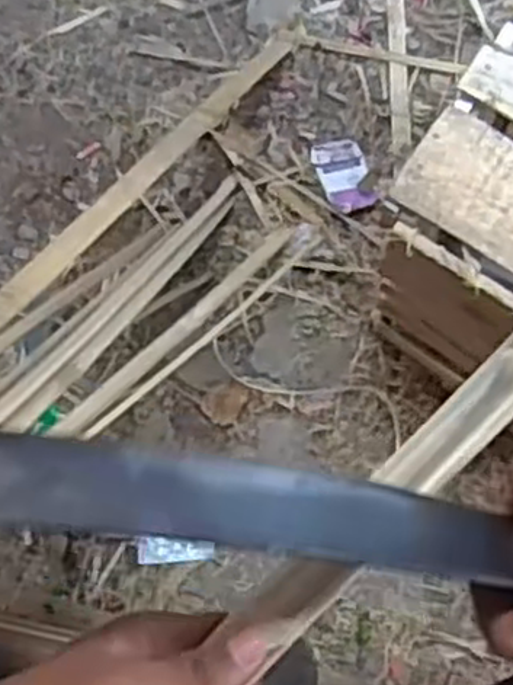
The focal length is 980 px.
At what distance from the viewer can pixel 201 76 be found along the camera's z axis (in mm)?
1308

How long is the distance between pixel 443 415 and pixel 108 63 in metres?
1.049

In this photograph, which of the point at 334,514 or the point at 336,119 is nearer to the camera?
the point at 334,514

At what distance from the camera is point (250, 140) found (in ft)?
4.218

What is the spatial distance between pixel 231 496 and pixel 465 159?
1.872 feet

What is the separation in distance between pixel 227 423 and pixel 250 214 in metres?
0.272

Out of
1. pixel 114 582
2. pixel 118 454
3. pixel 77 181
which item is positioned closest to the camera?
pixel 118 454

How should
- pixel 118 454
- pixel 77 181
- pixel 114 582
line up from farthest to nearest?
pixel 77 181
pixel 114 582
pixel 118 454

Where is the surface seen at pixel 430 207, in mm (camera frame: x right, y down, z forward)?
(149, -115, 829)

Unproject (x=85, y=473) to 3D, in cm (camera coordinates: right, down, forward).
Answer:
(-5.6, 4.3, 32.5)

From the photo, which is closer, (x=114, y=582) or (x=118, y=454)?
(x=118, y=454)

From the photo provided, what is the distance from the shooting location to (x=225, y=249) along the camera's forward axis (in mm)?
1256

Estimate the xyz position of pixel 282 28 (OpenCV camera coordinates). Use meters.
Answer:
(0.035, -0.420, 1.303)

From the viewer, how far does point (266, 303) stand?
1.236 meters

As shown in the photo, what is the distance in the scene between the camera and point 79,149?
1.288 m

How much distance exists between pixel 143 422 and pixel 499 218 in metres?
0.558

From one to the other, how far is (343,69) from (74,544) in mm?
696

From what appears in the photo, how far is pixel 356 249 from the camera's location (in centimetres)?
124.3

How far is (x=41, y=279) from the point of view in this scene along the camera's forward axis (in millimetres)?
818

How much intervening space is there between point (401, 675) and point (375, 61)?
0.774m

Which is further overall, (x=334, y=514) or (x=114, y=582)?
(x=114, y=582)

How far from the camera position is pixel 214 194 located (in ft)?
4.178

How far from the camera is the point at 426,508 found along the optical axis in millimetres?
365
